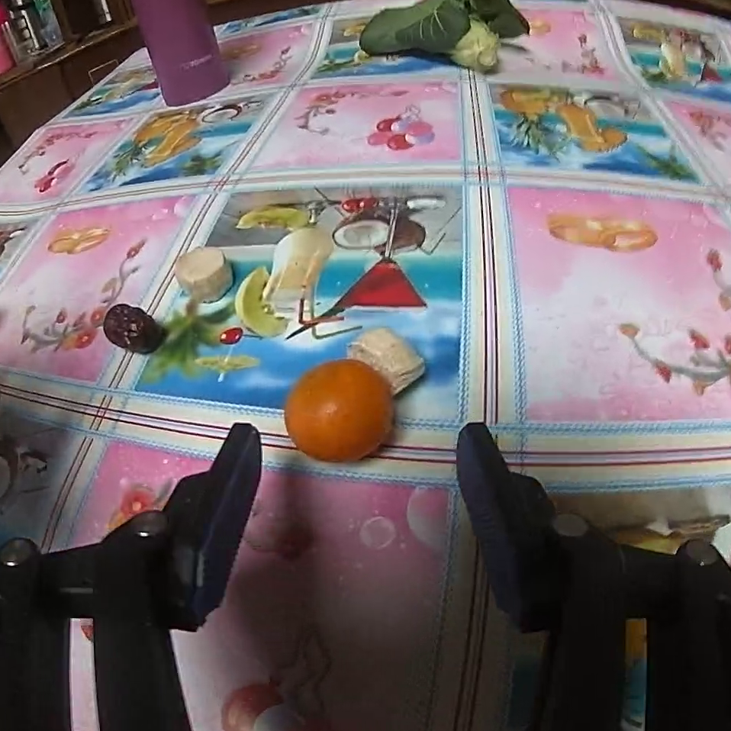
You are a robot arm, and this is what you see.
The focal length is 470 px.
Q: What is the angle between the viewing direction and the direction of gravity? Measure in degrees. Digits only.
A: 35
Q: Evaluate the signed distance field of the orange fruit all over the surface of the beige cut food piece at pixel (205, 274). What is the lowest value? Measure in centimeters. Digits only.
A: 8
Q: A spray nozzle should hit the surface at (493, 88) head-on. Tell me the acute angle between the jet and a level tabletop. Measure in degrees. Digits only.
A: 90
